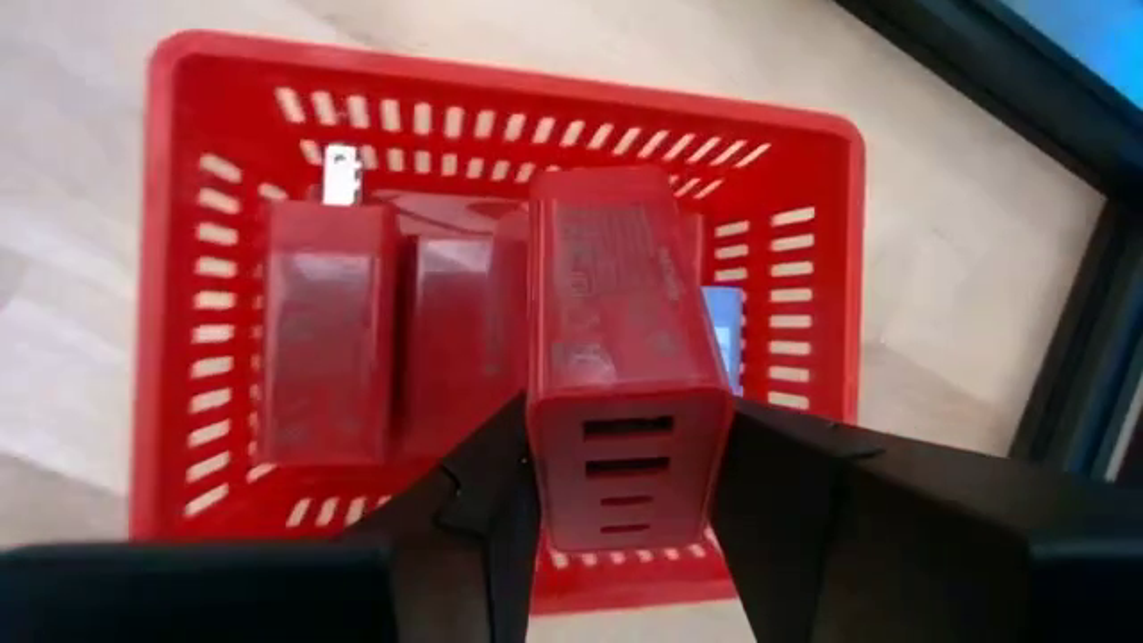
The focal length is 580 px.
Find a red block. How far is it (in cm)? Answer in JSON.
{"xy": [624, 304], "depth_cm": 8.3}
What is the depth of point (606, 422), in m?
0.08
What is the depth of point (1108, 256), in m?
0.22
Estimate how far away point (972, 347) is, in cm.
21.7
